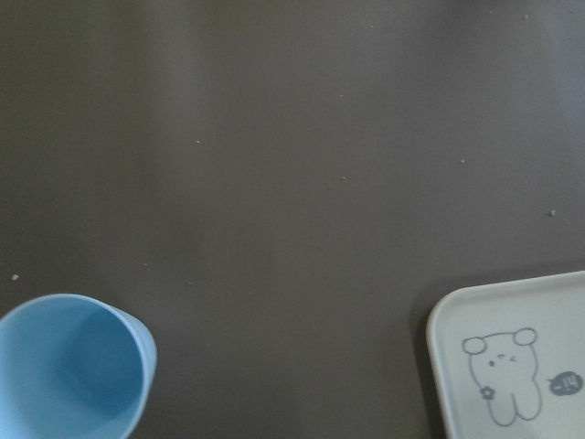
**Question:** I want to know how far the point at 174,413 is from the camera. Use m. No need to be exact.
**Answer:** 0.27 m

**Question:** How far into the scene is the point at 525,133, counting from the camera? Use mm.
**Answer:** 350 mm

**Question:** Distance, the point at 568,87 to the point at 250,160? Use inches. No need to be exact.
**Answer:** 11 in

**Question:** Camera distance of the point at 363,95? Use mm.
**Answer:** 336 mm

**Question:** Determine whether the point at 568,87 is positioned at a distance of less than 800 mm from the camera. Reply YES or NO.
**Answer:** YES

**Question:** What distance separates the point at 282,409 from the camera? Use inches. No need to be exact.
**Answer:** 11 in

